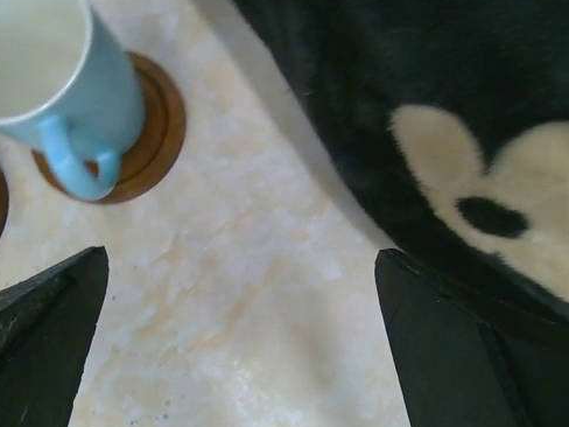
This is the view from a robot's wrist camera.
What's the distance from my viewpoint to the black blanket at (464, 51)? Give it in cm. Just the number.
13.1
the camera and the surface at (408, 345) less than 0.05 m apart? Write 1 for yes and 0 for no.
0
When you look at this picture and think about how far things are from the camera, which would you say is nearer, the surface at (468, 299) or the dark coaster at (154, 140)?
surface at (468, 299)
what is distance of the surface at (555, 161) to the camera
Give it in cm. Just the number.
13.3
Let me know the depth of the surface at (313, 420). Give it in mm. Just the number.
268
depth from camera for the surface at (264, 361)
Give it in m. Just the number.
0.276
